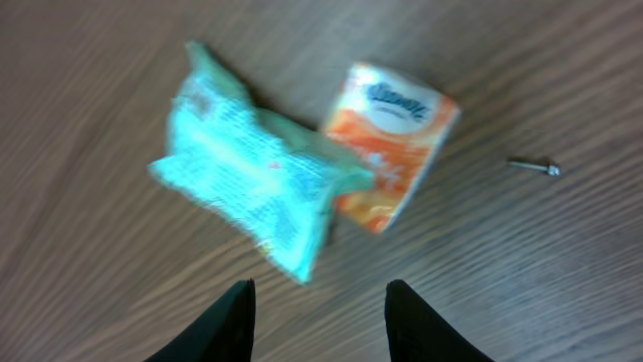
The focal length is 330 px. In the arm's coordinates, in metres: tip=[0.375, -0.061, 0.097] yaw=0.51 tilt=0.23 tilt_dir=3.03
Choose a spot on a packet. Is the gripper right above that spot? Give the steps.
Packet: at (392, 120)
Spot straight below the gripper: (347, 205)
Offset right in the image ≈ 0.019 m
Offset up in the image ≈ 0.043 m
Image right, in the arm's axes = (cos(yaw), sin(yaw)) = (cos(0.51), sin(0.51)) = (0.873, 0.488)
Image up, in the arm's axes = (-sin(yaw), cos(yaw)) = (-0.488, 0.873)
Move = offset right · image right + offset up · image up = 0.019 · (0.873, 0.488) + 0.043 · (-0.488, 0.873) = (-0.004, 0.047) m
Goal = tip + move = (0.375, -0.061) + (-0.004, 0.047) = (0.371, -0.014) m
Length of the move = √((-0.004)² + 0.047²) = 0.047 m
Lined up (within 0.02 m)? 0.047 ≥ 0.02, so no
